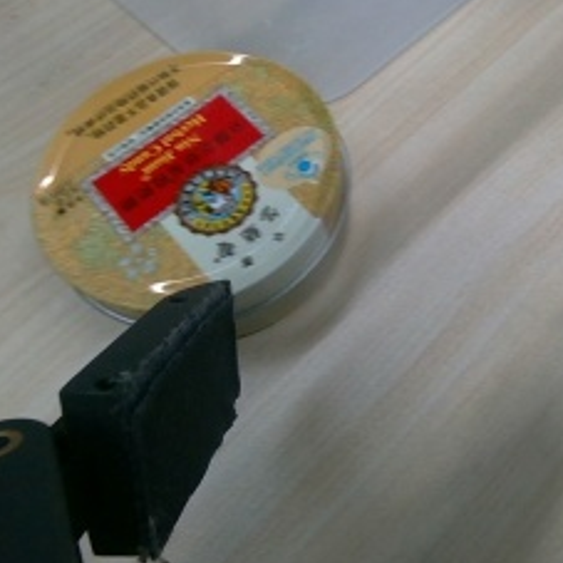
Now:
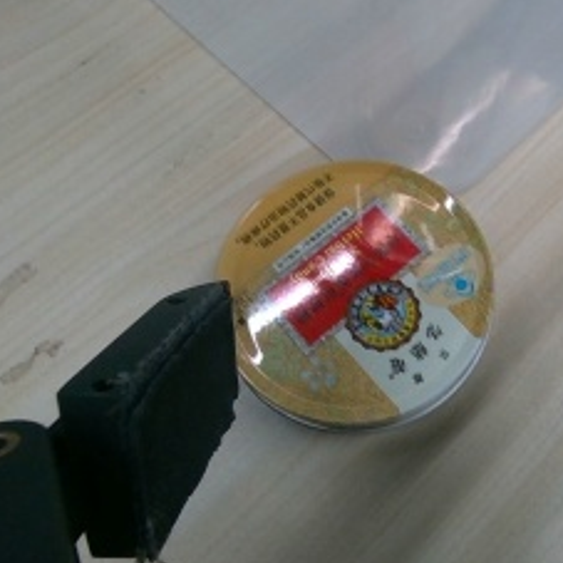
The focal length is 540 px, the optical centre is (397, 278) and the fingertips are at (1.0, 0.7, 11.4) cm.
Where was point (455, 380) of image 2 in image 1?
[289, 263]
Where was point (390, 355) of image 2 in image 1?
[219, 239]
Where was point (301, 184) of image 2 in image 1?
[143, 77]
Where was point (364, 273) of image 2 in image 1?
[200, 159]
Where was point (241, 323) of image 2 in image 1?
[61, 213]
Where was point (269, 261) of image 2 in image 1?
[99, 151]
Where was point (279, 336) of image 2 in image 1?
[99, 224]
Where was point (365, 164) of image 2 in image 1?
[214, 55]
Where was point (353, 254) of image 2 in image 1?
[191, 141]
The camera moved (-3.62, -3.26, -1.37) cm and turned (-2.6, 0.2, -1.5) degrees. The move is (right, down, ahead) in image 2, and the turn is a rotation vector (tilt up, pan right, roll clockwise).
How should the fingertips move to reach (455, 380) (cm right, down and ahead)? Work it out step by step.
Same point in image 1: (289, 263)
Lens distortion: small
Without the rotation = (289, 263) rotated by (2.6, -0.2, 1.5) degrees = (288, 236)
Parallax in x = 288 - 455 = -167 px
Pixels from centre = 288 - 397 = -109 px
Depth = (focal length * move right - pixels from centre * move ahead) / parallax = (540 * (-3.62) - (-109) * (-1.37)) / (-167) = (-1954.8 - 149.33) / (-167) = -2104.13 / (-167) = 12.6 cm
Right of the camera = (x - centre x) * depth / focal length = (455 - 397) * 12.6 / 540 = 1.4 cm
Down from the camera = (y - centre y) * depth / focal length = (380 - 278) * 12.6 / 540 = 2.4 cm
From the fingertips = (right, down, depth) - fingertips = (1.4, 2.4, 12.6) - (1.0, 0.7, 11.4) = (0.4, 1.7, 1.2) cm
Is that point where the fingertips would close? no
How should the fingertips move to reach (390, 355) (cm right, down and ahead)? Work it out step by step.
Same point in image 1: (219, 239)
Lens distortion: small
Without the rotation = (219, 239) rotated by (2.6, -0.2, 1.5) degrees = (218, 210)
Parallax in x = 218 - 390 = -172 px
Pixels from centre = 218 - 397 = -179 px
Depth = (focal length * move right - pixels from centre * move ahead) / parallax = (540 * (-3.62) - (-179) * (-1.37)) / (-172) = (-1954.8 - 245.23) / (-172) = -2200.03 / (-172) = 12.8 cm
Right of the camera = (x - centre x) * depth / focal length = (390 - 397) * 12.8 / 540 = -0.2 cm
Down from the camera = (y - centre y) * depth / focal length = (355 - 278) * 12.8 / 540 = 1.8 cm
From the fingertips = (right, down, depth) - fingertips = (-0.2, 1.8, 12.8) - (1.0, 0.7, 11.4) = (-1.2, 1.1, 1.4) cm
Is that point where the fingertips would close? maybe
